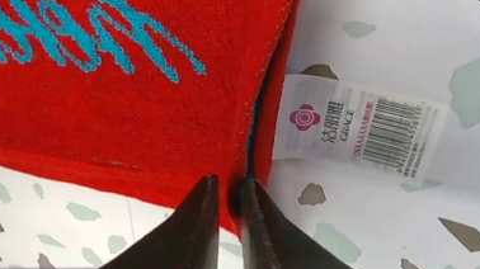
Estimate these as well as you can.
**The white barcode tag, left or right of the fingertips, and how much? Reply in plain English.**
Approximately 3.3 centimetres to the right.

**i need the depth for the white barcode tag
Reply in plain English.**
It's about 15.6 centimetres away.

